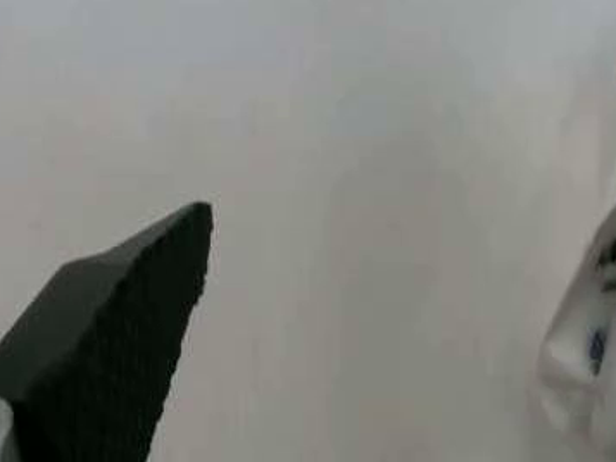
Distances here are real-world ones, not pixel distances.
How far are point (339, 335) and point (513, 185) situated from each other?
190mm

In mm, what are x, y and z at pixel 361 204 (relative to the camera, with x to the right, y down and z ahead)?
(49, -18, 495)

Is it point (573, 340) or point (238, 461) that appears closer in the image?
point (573, 340)

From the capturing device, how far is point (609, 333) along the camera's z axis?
1.474ft

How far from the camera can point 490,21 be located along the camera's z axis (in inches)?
17.58

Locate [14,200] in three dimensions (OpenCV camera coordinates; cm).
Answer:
(-26.4, -2.1, 54.6)

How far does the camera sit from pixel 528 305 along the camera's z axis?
19.34 inches

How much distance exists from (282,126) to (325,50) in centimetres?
6.2

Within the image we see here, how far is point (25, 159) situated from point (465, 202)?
0.40m

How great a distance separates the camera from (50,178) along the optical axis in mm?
535

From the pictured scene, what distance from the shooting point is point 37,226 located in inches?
21.58

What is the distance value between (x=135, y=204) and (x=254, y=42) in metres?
0.16

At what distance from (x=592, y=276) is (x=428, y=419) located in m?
0.18

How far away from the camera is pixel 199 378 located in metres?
0.56

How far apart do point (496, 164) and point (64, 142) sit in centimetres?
38.2

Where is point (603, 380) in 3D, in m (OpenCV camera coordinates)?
(0.257, 0.098, 0.456)

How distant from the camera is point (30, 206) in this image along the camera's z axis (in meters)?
0.55

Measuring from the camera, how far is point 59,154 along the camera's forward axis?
1.736 feet

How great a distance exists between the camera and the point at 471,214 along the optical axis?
0.48 m
